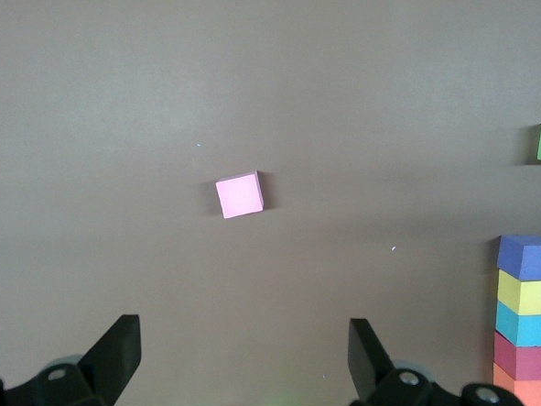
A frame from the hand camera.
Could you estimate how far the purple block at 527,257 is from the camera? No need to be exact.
22 inches
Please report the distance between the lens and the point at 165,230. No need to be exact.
25 inches
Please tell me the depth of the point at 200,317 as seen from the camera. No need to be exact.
26 inches
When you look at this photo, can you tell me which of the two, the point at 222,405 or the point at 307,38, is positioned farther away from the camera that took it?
The point at 222,405
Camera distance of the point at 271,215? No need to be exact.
25 inches
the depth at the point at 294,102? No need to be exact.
23 inches
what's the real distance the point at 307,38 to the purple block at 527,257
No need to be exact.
20 inches
